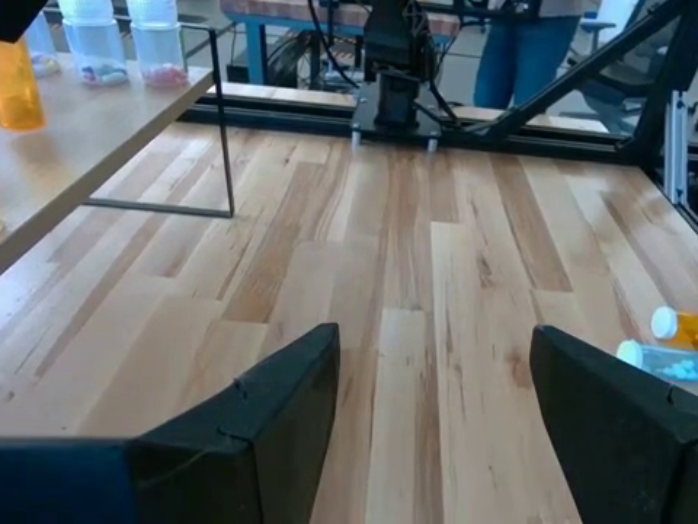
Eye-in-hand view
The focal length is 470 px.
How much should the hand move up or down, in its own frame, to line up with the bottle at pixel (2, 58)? 7.4cm up
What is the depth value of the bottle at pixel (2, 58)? 24.0cm
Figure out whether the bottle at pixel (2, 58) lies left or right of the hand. Left
